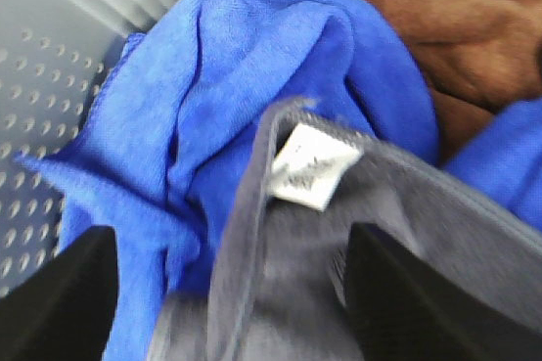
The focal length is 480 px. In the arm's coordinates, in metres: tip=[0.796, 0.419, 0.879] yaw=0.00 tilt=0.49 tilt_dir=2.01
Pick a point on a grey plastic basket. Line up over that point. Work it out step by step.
Grey plastic basket: pixel (7, 67)
Where the gripper would land: (252, 238)
Offset right in the image ≈ -0.081 m
Offset up in the image ≈ 0.055 m
Image right, in the arm's axes = (cos(yaw), sin(yaw)) = (cos(0.00), sin(0.00)) = (1.000, 0.000)
Image up, in the arm's axes = (-sin(yaw), cos(yaw)) = (0.000, 1.000)
Move = offset right · image right + offset up · image up = -0.081 · (1.000, 0.000) + 0.055 · (0.000, 1.000) = (-0.081, 0.055) m
New position = tip + move = (0.796, 0.419) + (-0.081, 0.055) = (0.715, 0.474) m
Distance to move = √((-0.081)² + 0.055²) = 0.098 m
Lined up before moving (within 0.02 m)? 0.098 ≥ 0.02, so no
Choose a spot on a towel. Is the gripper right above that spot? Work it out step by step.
Towel: pixel (310, 271)
Where the gripper would land: (252, 238)
Offset right in the image ≈ 0.018 m
Offset up in the image ≈ -0.012 m
Image right, in the arm's axes = (cos(yaw), sin(yaw)) = (cos(0.00), sin(0.00)) = (1.000, 0.000)
Image up, in the arm's axes = (-sin(yaw), cos(yaw)) = (0.000, 1.000)
Move = offset right · image right + offset up · image up = 0.018 · (1.000, 0.000) + (-0.012) · (0.000, 1.000) = (0.018, -0.012) m
New position = tip + move = (0.796, 0.419) + (0.018, -0.012) = (0.814, 0.407) m
Distance to move = √(0.018² + (-0.012)²) = 0.022 m
Lined up (within 0.02 m)? 0.022 ≥ 0.02, so no
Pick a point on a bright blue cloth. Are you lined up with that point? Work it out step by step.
Bright blue cloth: pixel (242, 85)
Where the gripper would land: (252, 238)
Offset right in the image ≈ -0.010 m
Offset up in the image ≈ 0.056 m
Image right, in the arm's axes = (cos(yaw), sin(yaw)) = (cos(0.00), sin(0.00)) = (1.000, 0.000)
Image up, in the arm's axes = (-sin(yaw), cos(yaw)) = (0.000, 1.000)
Move = offset right · image right + offset up · image up = -0.010 · (1.000, 0.000) + 0.056 · (0.000, 1.000) = (-0.010, 0.056) m
New position = tip + move = (0.796, 0.419) + (-0.010, 0.056) = (0.786, 0.475) m
Distance to move = √((-0.010)² + 0.056²) = 0.057 m
Lined up (within 0.02 m)? 0.057 ≥ 0.02, so no
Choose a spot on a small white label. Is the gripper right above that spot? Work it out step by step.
Small white label: pixel (310, 169)
Where the gripper would land: (252, 238)
Offset right in the image ≈ 0.018 m
Offset up in the image ≈ 0.022 m
Image right, in the arm's axes = (cos(yaw), sin(yaw)) = (cos(0.00), sin(0.00)) = (1.000, 0.000)
Image up, in the arm's axes = (-sin(yaw), cos(yaw)) = (0.000, 1.000)
Move = offset right · image right + offset up · image up = 0.018 · (1.000, 0.000) + 0.022 · (0.000, 1.000) = (0.018, 0.022) m
New position = tip + move = (0.796, 0.419) + (0.018, 0.022) = (0.814, 0.441) m
Distance to move = √(0.018² + 0.022²) = 0.028 m
Lined up (within 0.02 m)? 0.028 ≥ 0.02, so no
